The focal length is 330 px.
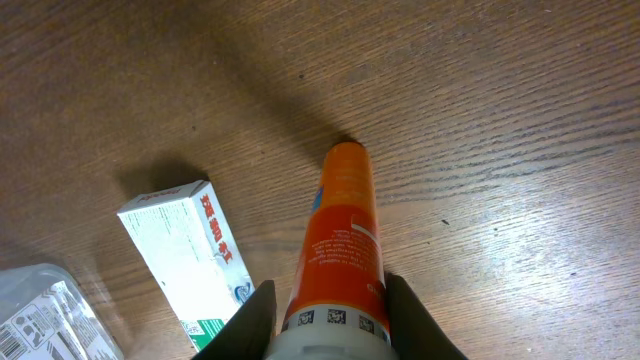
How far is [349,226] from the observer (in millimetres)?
105

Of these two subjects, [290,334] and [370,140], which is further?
[370,140]

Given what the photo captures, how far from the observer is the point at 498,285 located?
212mm

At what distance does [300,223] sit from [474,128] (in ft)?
0.388

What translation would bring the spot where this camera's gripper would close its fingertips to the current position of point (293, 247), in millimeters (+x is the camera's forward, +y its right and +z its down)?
(125, -16, 12)

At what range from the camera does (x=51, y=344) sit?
0.221 meters

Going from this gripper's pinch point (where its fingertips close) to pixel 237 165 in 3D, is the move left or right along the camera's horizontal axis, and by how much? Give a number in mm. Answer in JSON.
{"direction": "left", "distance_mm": 50}

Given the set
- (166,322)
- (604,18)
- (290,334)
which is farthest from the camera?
(166,322)

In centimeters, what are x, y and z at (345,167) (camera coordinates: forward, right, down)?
(15.1, 1.3, -0.5)

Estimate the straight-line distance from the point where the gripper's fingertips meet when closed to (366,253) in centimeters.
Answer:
2.0

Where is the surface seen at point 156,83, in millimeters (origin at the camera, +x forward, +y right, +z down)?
(191, -95, -56)

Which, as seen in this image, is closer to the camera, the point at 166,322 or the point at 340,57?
the point at 340,57

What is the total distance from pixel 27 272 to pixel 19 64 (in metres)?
0.154

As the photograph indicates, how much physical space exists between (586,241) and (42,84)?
34.7cm

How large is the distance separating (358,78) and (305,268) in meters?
0.120

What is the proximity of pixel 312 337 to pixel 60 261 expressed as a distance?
27.3 cm

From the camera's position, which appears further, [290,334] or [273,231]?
[273,231]

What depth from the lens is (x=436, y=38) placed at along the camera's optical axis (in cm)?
16.5

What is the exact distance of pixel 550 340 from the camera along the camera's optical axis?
223mm

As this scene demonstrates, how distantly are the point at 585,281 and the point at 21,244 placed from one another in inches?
15.85

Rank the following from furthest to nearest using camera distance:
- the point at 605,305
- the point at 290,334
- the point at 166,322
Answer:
the point at 166,322 > the point at 605,305 > the point at 290,334

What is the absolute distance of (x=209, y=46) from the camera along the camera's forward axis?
0.589ft

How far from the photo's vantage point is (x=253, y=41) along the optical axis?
17.6 cm

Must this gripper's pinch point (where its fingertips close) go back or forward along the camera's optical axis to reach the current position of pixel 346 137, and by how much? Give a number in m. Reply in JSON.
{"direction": "forward", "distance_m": 0.094}

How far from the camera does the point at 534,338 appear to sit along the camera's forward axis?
0.734ft

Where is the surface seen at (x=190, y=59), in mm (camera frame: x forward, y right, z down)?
(183, -72, -68)

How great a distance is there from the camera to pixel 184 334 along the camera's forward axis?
10.37 inches
